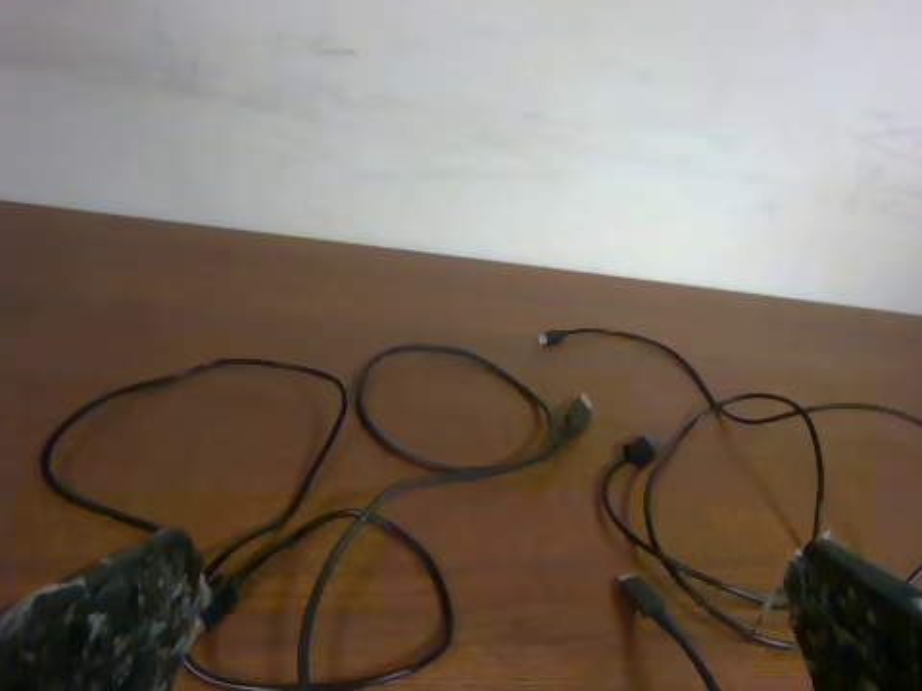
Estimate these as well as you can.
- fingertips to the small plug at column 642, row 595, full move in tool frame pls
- It's 66 millimetres to the right, 172 millimetres down and 149 millimetres forward.
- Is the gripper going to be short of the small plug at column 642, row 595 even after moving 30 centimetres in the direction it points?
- no
